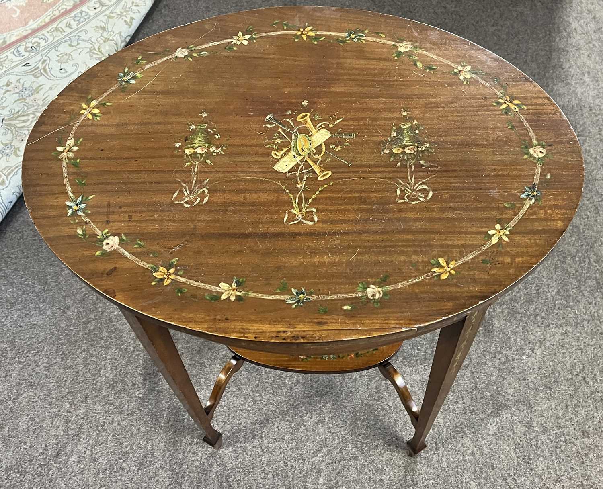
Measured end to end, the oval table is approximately 2.7 feet.
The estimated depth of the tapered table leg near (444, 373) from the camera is 4.3 feet.
